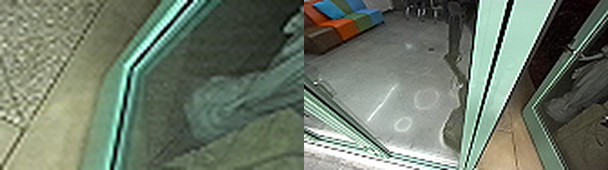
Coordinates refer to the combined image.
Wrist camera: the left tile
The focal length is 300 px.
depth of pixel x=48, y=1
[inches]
Maybe 55.2 in.
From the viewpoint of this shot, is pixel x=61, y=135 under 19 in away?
No
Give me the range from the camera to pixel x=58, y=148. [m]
It's roughly 1.189 m from the lens.
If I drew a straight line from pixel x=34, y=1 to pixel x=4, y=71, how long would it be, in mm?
The distance is about 359 mm.
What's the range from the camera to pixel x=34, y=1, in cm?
Pixel x=34, y=1 sits about 137.6 cm away.
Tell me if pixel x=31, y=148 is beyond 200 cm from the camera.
No
